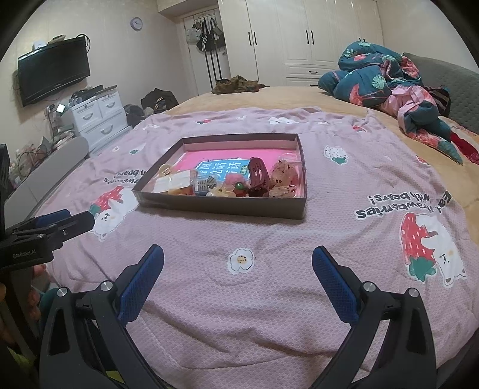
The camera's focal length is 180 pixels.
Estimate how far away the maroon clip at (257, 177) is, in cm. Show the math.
Actual size: about 3.4 cm
Edges: (249, 177), (269, 178)
Size in the image = sqrt((269 - 249)^2 + (178 - 177)^2) = 20 px
Distance from the camera = focal length * actual size / size in the image = 180 * 3.4 / 20 = 30.6 cm
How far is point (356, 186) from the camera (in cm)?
27.8
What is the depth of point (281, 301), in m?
0.16
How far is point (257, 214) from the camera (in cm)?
26.8
